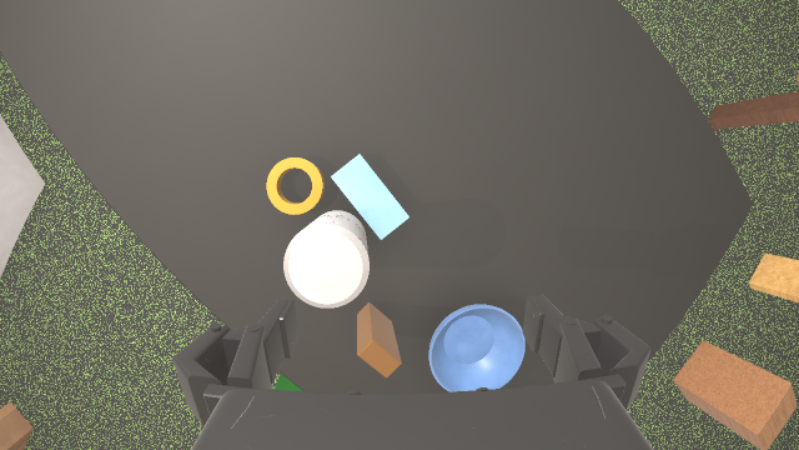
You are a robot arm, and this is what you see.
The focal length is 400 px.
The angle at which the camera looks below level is 82 degrees.
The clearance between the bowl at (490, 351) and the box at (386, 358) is 3.4 centimetres.
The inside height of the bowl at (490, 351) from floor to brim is 3.4 centimetres.
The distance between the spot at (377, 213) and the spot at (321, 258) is 12.0 centimetres.
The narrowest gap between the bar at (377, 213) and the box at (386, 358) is 6.3 centimetres.
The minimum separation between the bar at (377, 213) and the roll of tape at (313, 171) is 0.8 centimetres.
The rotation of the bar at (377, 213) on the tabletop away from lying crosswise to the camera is 52 degrees.
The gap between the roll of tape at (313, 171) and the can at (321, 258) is 1.0 centimetres.
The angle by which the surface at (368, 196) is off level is 0 degrees.
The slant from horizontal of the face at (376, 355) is 1 degree.
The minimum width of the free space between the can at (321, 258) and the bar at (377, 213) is 0.5 centimetres.
